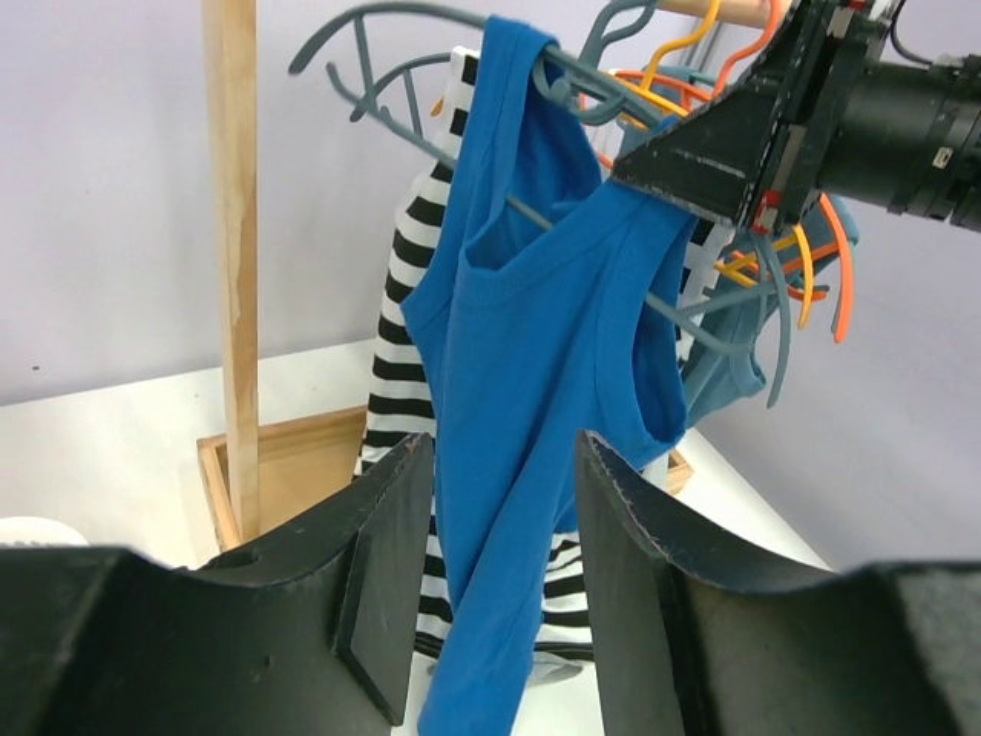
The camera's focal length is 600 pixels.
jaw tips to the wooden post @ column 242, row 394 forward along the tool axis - 19 cm
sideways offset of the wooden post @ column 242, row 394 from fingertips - 19 cm to the left
